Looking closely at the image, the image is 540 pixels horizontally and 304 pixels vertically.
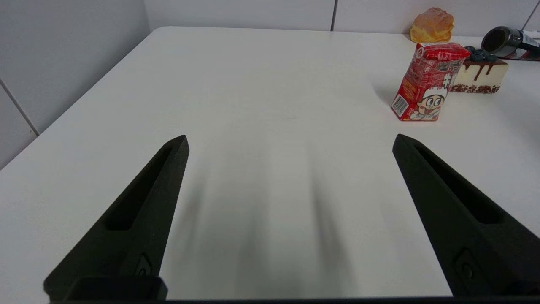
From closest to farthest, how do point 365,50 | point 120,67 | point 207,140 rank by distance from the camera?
point 207,140
point 120,67
point 365,50

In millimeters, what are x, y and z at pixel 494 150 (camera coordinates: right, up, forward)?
(237, 5, 290)

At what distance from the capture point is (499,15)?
0.577 metres

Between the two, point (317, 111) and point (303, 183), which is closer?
point (303, 183)

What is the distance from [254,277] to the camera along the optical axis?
18.2 cm

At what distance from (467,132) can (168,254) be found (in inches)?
13.34

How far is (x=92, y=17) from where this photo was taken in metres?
0.396

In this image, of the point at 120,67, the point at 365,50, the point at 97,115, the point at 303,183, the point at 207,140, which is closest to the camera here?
the point at 303,183

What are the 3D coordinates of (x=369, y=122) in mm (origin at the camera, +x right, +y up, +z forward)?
(114, 40, 325)

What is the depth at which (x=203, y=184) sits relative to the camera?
0.244 meters

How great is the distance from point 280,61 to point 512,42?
0.403 meters

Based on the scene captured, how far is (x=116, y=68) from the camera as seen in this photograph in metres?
0.424

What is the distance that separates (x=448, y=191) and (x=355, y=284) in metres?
0.121

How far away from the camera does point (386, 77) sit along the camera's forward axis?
420mm

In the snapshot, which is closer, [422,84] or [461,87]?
[422,84]

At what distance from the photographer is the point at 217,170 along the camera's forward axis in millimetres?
257

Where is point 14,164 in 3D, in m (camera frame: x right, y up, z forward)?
(-0.248, -0.008, 0.258)

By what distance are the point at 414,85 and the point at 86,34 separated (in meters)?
0.444

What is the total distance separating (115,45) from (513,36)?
0.685 m

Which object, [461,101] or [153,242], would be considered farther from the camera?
[461,101]

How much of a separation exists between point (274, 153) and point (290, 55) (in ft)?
0.868

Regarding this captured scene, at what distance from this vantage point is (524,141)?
0.304 meters

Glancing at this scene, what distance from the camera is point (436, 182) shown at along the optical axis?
0.091m
